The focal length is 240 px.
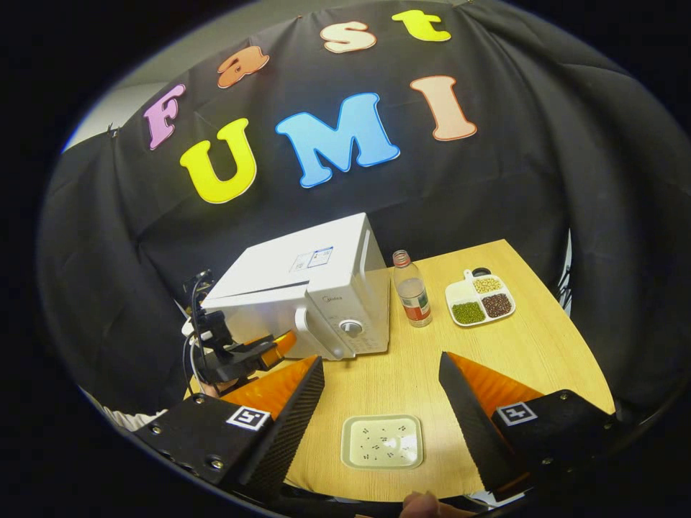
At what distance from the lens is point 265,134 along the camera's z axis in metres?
0.615

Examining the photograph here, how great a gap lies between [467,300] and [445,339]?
0.411 ft

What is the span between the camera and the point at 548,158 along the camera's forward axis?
471 mm

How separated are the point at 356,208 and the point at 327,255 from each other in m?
0.320

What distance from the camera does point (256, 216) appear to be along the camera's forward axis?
0.753m

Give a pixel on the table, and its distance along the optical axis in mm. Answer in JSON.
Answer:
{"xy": [535, 345], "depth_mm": 307}

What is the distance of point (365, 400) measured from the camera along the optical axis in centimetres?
37.4

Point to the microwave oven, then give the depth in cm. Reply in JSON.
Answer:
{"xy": [309, 288], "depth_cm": 37.9}

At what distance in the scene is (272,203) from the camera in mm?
728

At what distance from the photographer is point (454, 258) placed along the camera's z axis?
2.167 feet

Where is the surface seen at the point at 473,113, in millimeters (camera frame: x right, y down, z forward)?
(383, -541, 508)

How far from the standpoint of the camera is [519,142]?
1.673 feet

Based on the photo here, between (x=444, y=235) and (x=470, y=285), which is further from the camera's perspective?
(x=444, y=235)

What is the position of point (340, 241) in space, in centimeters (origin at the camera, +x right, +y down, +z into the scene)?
(-1.2, -4.2, 48.2)

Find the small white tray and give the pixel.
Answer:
(382,441)

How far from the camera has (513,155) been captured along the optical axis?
54.1 centimetres

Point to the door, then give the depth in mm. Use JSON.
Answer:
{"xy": [255, 317], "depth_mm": 433}

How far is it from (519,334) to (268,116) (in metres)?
0.966

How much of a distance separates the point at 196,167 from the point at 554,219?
1.349 metres

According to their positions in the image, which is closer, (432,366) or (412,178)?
(432,366)

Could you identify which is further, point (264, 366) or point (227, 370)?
point (264, 366)
